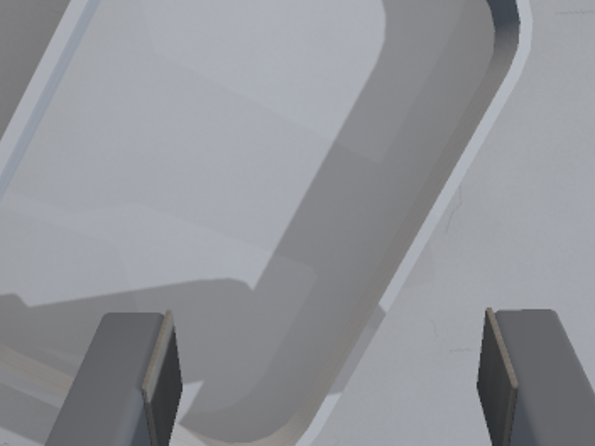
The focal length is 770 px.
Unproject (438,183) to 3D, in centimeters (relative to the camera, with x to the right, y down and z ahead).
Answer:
(3.0, -0.8, 16.6)

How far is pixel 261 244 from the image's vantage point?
0.170 m

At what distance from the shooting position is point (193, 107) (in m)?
0.165

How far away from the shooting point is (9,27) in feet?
0.529

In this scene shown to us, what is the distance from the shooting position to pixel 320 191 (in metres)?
0.171

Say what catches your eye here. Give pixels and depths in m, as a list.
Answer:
- tray [239,151]: 0.168 m

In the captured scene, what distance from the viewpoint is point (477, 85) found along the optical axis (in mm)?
174

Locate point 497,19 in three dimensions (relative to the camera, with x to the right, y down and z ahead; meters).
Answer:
(0.044, -0.044, 0.170)

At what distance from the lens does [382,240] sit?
0.175 meters

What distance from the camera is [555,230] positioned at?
7.24 inches

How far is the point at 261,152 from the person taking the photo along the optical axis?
16.8cm
